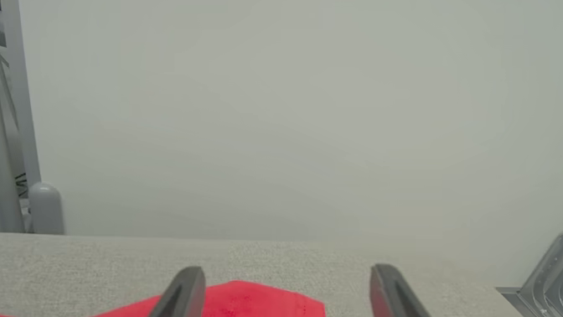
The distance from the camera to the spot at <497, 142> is 66.0 centimeters.
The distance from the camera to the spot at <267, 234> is 66.8 centimeters.
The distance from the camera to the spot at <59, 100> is 53.2 centimeters.
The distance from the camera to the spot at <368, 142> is 62.4 centimeters.
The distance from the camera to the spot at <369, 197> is 66.8 centimeters.
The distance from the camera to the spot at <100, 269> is 27.3 centimeters.
